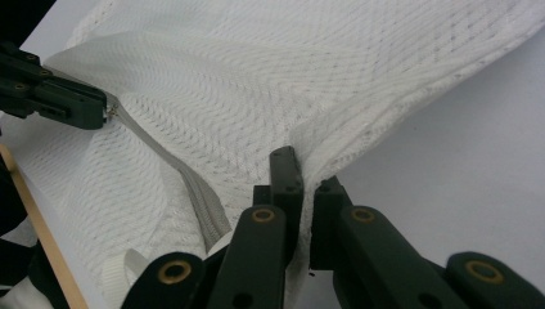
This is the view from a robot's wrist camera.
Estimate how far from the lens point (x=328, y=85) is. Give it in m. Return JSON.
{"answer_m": 0.151}
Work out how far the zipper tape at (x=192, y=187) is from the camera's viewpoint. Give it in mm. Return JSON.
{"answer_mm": 166}
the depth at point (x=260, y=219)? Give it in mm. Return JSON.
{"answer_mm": 71}
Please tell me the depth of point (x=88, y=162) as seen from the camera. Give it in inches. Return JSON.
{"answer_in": 8.8}
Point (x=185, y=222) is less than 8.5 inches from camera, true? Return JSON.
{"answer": true}
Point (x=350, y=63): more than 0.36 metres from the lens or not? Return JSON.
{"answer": false}
